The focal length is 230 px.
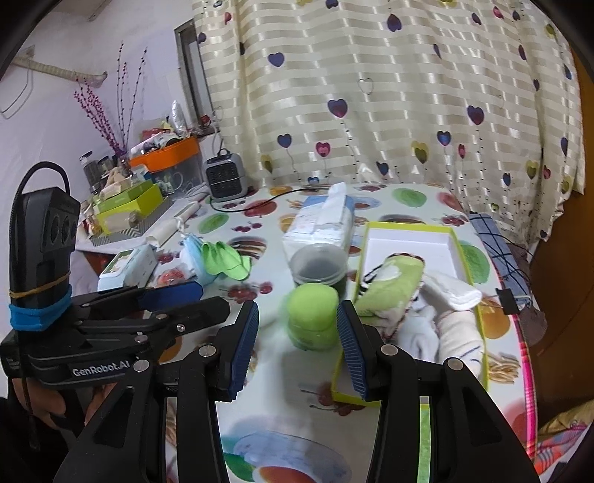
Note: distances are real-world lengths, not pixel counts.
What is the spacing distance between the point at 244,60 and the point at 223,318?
74.4 centimetres

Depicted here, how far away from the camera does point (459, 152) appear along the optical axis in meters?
0.533

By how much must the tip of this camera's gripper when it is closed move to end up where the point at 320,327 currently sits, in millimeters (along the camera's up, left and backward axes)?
(-37, -23, -77)

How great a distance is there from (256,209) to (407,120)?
0.516m

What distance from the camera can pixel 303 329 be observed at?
0.215 meters

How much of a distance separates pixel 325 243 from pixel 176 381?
0.812 feet

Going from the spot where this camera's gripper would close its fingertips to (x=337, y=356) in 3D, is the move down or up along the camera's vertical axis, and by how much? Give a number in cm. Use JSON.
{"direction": "down", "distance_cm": 7.9}

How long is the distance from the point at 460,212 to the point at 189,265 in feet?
1.813

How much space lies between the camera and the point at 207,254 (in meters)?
0.331

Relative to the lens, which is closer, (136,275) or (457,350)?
(457,350)

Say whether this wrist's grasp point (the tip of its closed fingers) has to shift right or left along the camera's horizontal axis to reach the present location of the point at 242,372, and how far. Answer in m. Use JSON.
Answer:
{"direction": "left", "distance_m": 0.022}

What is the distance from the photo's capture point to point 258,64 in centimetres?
51.5

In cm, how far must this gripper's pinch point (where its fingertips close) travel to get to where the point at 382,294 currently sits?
10.4

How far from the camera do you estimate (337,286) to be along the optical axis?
254 mm

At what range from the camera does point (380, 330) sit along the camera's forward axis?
0.586 feet

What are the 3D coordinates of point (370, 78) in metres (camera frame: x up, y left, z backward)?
(0.481, -0.212, -0.484)

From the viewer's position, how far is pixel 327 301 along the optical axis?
216mm

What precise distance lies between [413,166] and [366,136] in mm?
179

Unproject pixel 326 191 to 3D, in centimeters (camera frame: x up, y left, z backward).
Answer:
(14.9, -7.9, -57.7)

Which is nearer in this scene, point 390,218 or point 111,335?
point 111,335

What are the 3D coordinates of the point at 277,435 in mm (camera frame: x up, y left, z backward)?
(-175, 17, -162)

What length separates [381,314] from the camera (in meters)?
0.180

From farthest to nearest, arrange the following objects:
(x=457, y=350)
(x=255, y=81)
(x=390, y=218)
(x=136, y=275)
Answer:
(x=255, y=81), (x=390, y=218), (x=136, y=275), (x=457, y=350)

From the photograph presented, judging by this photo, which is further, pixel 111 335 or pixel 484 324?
pixel 484 324

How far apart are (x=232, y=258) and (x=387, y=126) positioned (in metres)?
0.574

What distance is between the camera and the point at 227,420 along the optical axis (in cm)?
17.8

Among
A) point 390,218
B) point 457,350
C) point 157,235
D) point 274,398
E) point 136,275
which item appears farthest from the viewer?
point 157,235
